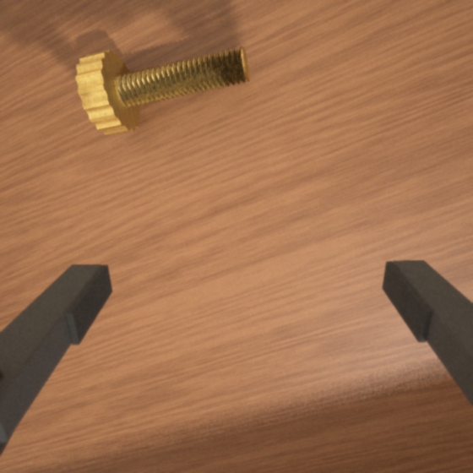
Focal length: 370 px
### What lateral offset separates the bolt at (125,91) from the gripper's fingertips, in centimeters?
left 7.2

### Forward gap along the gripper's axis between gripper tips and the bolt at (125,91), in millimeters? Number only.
141

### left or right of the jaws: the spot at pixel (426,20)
right

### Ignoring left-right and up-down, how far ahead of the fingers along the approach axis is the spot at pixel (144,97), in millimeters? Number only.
141

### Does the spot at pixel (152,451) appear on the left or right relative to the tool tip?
left

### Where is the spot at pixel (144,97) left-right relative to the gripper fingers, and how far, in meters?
left 0.061

